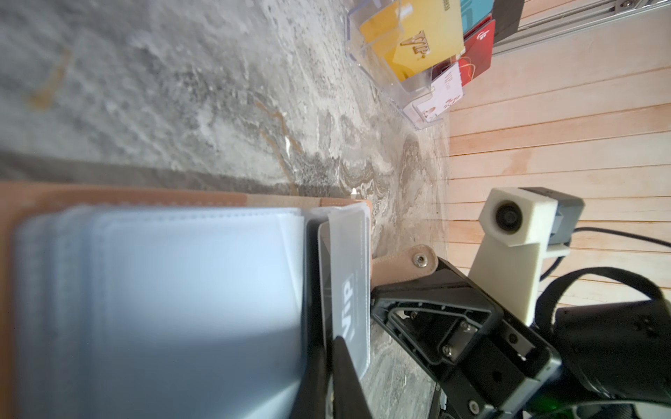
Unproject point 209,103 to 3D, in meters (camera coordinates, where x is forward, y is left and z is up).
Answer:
(0.069, 0.034, 0.031)

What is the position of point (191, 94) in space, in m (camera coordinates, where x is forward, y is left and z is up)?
(0.064, 0.037, 0.031)

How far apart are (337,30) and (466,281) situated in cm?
17.6

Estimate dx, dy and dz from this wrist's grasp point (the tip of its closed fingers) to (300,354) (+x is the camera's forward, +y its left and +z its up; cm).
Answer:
(-1.0, 0.9, 0.5)

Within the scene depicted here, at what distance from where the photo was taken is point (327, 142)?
122mm

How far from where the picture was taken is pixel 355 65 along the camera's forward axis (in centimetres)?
14.9

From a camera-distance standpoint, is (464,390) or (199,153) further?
(464,390)

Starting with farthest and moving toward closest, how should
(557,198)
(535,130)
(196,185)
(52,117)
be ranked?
(535,130), (557,198), (196,185), (52,117)

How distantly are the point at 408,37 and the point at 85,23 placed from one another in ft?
0.569

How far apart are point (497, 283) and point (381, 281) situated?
89 mm

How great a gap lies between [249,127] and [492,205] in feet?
0.546

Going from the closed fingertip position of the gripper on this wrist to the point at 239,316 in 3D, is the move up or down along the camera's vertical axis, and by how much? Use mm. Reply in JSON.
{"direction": "up", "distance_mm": 25}

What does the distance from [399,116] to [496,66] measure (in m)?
0.657

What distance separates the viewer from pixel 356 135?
5.99 inches

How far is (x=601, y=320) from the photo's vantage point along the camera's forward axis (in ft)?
0.565

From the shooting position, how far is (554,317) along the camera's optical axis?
19.2cm

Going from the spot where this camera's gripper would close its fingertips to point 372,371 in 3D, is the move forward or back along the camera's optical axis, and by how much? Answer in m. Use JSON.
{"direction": "forward", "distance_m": 0.083}

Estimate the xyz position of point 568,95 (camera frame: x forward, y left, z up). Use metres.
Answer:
(0.590, -0.605, 0.282)

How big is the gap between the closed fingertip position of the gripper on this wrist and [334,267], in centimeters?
3.1

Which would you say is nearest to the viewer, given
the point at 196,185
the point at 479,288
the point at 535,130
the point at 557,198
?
the point at 196,185

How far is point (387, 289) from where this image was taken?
154 millimetres

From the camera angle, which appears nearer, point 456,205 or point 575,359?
point 575,359

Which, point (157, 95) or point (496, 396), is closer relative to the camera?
point (157, 95)

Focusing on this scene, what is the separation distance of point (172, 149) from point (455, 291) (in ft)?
0.568

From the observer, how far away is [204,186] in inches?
2.66

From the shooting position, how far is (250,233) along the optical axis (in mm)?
68

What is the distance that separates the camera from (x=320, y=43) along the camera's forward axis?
4.56 inches
